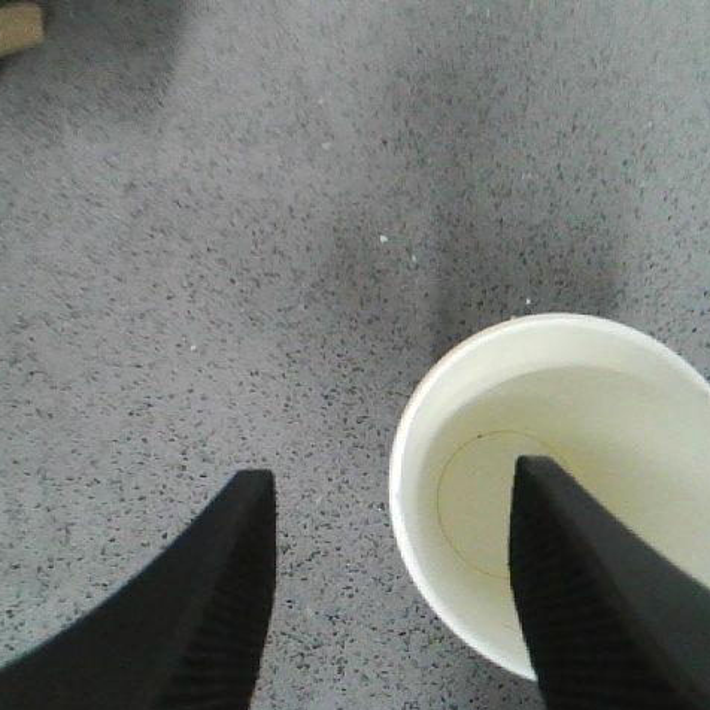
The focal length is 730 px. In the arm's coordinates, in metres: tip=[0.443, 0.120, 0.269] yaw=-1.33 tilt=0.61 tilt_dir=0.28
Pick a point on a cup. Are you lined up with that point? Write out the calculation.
Cup: pixel (582, 391)
Spot straight below the gripper: (398, 503)
Offset right in the picture ≈ 0.054 m
Offset up in the picture ≈ 0.032 m
Picture right, in the arm's axes = (cos(yaw), sin(yaw)) = (cos(-1.33), sin(-1.33)) = (0.238, -0.971)
Picture up, in the arm's axes = (-sin(yaw), cos(yaw)) = (0.971, 0.238)
Move = offset right × picture right + offset up × picture up = 0.054 × (0.238, -0.971) + 0.032 × (0.971, 0.238) = (0.044, -0.045) m
Target = tip + move = (0.443, 0.120) + (0.044, -0.045) = (0.487, 0.075) m
Length of the move = √(0.044² + (-0.045)²) = 0.063 m
Lined up (within 0.02 m)? 0.063 ≥ 0.02, so no
